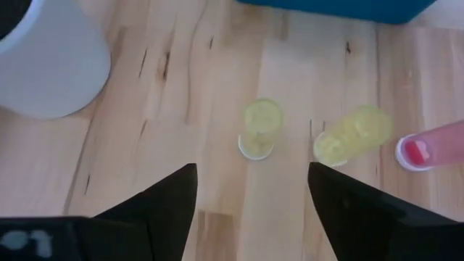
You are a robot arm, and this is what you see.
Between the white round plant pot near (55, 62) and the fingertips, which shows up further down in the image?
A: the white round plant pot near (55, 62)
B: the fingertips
B: the fingertips

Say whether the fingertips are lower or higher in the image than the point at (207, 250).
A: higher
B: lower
A: higher

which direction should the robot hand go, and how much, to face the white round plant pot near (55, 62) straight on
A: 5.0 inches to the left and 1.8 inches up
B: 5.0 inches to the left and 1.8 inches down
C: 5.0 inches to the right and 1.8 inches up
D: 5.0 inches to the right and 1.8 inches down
A: 5.0 inches to the left and 1.8 inches up

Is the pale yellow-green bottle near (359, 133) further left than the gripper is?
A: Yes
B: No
B: No

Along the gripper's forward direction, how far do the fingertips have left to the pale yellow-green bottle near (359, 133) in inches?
0.5 inches

